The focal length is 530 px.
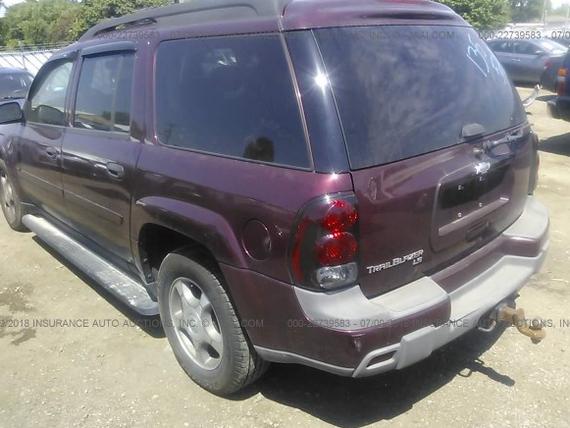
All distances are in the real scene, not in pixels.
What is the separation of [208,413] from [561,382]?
1.94 m

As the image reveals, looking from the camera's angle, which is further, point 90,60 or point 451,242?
point 90,60

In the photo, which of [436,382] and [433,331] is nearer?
[433,331]

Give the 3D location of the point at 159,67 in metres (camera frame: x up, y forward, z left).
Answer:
(0.82, 2.93, 0.70)

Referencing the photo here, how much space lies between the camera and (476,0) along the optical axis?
33.5 m

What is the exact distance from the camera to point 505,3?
1467 inches

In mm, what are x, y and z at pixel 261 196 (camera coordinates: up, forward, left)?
(74, 2258, 101)

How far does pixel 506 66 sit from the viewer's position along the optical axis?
652 inches

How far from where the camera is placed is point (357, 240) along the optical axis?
219cm

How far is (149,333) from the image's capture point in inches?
142

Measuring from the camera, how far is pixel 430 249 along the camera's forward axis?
2.46 m

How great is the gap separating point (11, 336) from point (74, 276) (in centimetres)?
92

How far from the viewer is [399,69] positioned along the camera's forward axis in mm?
2449

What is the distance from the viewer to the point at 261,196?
7.41 feet

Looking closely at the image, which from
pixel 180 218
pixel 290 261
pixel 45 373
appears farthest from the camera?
pixel 45 373

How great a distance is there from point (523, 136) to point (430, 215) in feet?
3.44

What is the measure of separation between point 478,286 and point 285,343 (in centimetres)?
107

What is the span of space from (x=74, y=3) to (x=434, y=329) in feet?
271

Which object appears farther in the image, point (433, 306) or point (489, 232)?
point (489, 232)

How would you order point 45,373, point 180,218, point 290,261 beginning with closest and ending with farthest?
point 290,261, point 180,218, point 45,373

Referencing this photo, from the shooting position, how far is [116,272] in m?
3.64

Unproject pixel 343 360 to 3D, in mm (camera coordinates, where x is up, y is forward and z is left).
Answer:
(-615, 2221, -247)

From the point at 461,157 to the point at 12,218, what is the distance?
15.7ft
